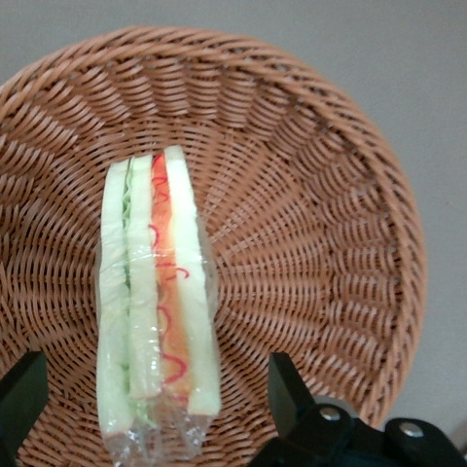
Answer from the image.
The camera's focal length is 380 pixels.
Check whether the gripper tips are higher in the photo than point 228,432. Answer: yes
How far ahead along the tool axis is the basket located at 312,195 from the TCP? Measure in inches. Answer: 3.7 inches
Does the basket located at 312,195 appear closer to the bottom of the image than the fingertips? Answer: no
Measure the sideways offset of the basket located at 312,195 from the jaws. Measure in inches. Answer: 3.7 inches to the right
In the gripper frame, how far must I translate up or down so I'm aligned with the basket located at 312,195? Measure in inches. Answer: 2.6 inches up
